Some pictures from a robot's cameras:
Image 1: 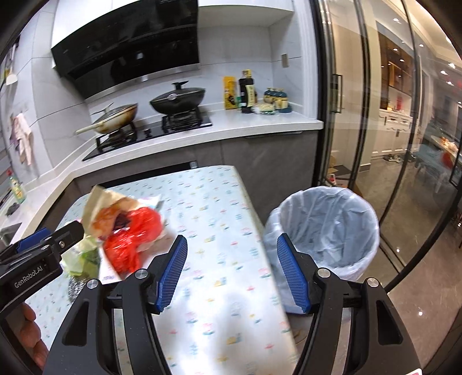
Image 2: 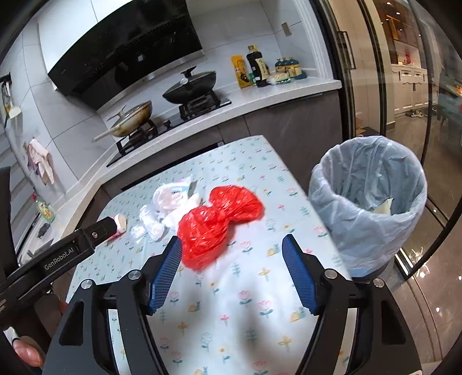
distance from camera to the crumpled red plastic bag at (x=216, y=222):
26.1 cm
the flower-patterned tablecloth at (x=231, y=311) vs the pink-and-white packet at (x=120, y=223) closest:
the flower-patterned tablecloth
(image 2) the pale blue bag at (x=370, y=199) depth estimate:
40.2 cm
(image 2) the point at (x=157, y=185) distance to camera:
53.8 cm
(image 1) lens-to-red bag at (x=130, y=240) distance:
27.0 cm
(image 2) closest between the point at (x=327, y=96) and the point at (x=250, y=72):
the point at (x=327, y=96)
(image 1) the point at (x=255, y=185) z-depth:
93.7 cm
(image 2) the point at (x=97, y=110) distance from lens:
96.1 cm
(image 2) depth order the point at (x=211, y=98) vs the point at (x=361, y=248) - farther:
the point at (x=211, y=98)
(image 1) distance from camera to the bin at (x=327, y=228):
46.8 cm
